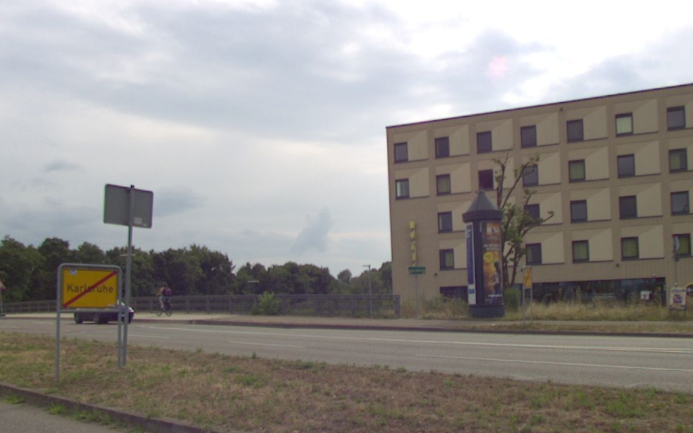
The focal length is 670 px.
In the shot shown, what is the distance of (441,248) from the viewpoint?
50969 millimetres

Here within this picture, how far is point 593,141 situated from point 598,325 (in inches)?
1123

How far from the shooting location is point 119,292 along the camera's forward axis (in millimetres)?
10437

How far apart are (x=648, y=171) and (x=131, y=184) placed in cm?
4312

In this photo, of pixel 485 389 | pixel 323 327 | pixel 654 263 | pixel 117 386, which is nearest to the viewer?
pixel 485 389

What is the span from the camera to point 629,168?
47.5m

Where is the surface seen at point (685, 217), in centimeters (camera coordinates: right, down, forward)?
(2222, 16, 4550)

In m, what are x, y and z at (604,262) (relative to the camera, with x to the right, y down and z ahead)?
(17.62, 3.12, 46.87)

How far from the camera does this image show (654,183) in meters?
46.4

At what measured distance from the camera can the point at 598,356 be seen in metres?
13.2

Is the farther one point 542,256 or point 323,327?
point 542,256

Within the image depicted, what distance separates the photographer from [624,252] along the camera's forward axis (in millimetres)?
46733

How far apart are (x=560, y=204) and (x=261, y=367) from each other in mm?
42091

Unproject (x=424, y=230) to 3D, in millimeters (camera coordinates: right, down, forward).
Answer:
(5903, 1095, 51539)

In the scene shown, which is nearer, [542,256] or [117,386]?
[117,386]

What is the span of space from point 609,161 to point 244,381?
43638 mm

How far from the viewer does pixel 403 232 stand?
52.1 m

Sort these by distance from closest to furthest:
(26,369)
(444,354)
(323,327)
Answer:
(26,369), (444,354), (323,327)

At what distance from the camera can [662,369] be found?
10.3m

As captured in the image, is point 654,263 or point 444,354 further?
point 654,263

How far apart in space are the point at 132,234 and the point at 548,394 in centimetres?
674

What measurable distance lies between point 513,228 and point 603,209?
16.5 metres

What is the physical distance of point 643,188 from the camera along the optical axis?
46.6 m
